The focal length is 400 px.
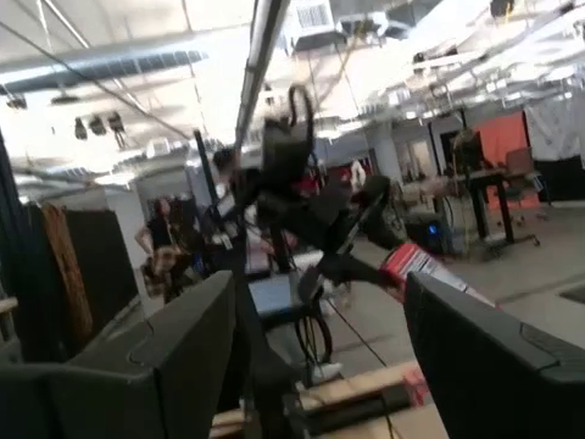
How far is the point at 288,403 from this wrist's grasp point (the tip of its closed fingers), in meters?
0.779

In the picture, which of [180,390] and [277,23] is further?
[277,23]

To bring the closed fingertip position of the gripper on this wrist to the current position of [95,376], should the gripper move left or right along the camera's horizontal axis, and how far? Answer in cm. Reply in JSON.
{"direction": "left", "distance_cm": 3.0}

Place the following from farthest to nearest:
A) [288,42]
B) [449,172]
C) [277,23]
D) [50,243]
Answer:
[449,172], [50,243], [288,42], [277,23]

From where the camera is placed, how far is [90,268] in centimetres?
462.2

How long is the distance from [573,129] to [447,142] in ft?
5.217

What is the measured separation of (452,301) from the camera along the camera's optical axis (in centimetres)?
8.6

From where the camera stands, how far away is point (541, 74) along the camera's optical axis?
203.41 inches

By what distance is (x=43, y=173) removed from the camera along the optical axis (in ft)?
15.430

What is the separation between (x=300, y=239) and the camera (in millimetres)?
503

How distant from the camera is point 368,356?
289.6cm

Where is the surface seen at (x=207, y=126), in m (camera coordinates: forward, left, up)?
(4.876, 1.048, 1.150)

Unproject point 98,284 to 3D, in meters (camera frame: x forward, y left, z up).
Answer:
(4.651, 2.321, -0.778)

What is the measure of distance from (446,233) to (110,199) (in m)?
4.266

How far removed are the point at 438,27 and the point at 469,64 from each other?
4.262 feet

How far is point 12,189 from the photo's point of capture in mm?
659

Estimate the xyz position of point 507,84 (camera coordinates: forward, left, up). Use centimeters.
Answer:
(522.1, -282.4, 177.0)

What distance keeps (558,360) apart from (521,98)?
6.220 m

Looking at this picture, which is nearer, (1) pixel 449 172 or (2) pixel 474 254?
(2) pixel 474 254

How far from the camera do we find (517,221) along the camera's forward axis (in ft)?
18.822

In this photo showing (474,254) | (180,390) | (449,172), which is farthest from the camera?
(449,172)

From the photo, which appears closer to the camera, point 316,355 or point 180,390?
point 180,390

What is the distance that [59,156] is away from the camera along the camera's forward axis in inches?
185.37

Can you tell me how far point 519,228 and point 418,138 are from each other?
1.868 m

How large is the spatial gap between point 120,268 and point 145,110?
203.8cm

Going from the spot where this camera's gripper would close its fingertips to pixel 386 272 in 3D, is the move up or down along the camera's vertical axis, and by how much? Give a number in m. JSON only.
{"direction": "down", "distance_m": 0.041}

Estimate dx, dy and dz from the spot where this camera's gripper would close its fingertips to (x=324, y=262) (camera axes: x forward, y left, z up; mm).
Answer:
(359, -29, -32)
